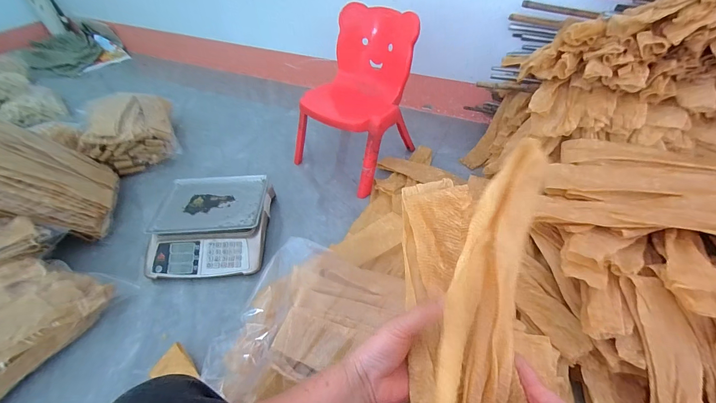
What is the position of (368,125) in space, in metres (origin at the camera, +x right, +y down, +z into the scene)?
(0.036, -0.249, 0.991)

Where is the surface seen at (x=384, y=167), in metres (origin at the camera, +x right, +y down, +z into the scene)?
(0.101, -0.131, 1.159)

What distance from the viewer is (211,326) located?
0.804m

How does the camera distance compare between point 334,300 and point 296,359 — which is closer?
point 296,359

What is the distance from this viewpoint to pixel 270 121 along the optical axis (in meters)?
1.514

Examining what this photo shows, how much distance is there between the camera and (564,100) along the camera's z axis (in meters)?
0.842

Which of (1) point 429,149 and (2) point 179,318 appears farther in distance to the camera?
(1) point 429,149

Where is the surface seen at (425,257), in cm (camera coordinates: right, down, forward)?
(7.8, 6.5, 35.0)

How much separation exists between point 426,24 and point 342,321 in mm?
1277

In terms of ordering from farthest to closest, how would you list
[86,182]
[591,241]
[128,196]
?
[128,196] → [86,182] → [591,241]

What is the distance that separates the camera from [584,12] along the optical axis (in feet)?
3.285

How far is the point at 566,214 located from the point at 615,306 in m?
0.203

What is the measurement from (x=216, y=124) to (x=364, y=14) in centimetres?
93.4

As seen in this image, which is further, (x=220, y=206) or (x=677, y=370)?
(x=220, y=206)

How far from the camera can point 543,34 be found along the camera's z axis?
1.100 m

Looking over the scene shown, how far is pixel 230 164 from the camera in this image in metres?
1.299

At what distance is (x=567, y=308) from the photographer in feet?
2.118

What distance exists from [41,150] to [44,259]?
0.364 metres

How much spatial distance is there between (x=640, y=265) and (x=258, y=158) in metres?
1.271

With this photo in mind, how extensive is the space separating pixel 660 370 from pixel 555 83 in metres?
0.734

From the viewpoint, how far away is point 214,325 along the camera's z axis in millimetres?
807

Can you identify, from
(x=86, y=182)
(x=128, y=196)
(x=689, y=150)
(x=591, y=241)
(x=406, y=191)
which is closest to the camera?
(x=406, y=191)

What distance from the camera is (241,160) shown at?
51.84 inches
